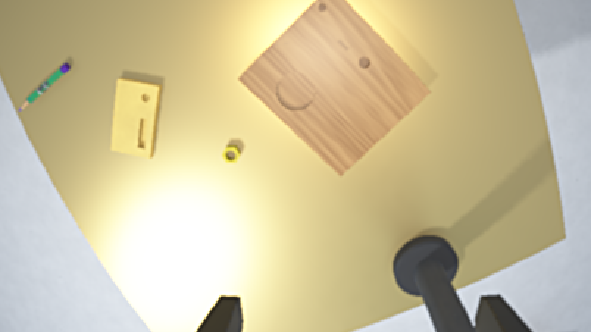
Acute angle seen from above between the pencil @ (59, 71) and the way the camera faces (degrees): 56
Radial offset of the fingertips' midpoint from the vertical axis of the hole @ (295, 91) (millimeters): 29
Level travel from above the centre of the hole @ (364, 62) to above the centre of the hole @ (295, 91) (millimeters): 80
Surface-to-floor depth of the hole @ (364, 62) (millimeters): 10
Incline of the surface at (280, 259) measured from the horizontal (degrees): 0
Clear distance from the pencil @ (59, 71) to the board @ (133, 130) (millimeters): 73
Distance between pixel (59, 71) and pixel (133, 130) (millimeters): 126
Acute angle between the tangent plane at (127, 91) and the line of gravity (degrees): 90
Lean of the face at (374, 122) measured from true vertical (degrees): 90
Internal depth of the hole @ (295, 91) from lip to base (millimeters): 5
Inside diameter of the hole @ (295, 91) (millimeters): 42
